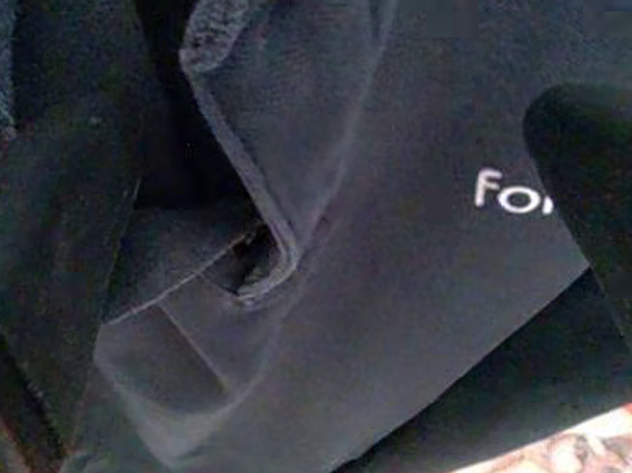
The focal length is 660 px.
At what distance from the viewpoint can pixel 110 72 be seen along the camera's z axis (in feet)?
0.314

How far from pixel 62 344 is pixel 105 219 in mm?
19

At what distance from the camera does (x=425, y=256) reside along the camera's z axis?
182 millimetres

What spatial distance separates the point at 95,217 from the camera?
7.8 cm

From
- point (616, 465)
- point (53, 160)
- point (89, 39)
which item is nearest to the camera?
point (53, 160)

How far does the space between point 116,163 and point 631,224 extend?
65 mm

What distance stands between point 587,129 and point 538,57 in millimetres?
43

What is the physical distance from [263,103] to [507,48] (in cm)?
5.9

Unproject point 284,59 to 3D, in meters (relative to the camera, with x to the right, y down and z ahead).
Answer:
(-0.004, -0.025, 0.091)

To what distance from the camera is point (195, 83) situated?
81mm

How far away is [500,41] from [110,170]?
0.265 ft

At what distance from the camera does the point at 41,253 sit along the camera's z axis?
65mm

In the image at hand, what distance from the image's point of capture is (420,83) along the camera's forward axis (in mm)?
135

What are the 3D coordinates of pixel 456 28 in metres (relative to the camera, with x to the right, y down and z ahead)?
(0.027, -0.040, 0.124)

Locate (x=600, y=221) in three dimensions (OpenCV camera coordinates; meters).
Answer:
(0.037, -0.002, 0.088)

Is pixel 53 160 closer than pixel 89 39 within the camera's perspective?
Yes

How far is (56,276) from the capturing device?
67 millimetres

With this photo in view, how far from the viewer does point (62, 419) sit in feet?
0.229

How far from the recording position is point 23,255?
0.205 ft

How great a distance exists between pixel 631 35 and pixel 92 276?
11.2 cm

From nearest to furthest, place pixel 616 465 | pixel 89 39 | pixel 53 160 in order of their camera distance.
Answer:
pixel 53 160 → pixel 89 39 → pixel 616 465
